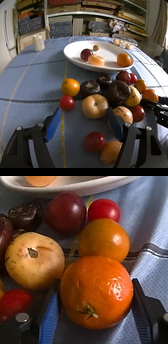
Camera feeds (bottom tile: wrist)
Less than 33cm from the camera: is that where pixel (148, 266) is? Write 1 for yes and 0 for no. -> 1
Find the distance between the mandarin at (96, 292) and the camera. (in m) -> 0.096m
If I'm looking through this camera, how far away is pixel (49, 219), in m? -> 0.157m
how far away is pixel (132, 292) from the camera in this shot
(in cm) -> 10.5cm
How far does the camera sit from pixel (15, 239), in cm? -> 13.1cm
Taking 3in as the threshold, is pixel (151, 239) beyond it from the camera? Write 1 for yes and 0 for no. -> 1
